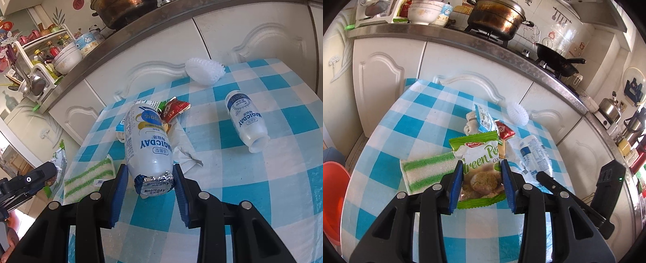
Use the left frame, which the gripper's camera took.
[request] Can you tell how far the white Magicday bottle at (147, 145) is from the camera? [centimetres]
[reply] I'd estimate 11.2 cm.
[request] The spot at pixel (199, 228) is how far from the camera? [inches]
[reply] I'd say 4.9 in.
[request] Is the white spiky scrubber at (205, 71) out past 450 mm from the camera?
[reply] No
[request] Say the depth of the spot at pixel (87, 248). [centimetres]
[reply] I'd say 3.9 cm.
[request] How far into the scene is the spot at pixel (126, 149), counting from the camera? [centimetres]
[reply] Roughly 12.1 cm.
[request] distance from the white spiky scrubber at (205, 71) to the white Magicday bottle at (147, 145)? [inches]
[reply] Roughly 9.5 in in a straight line.
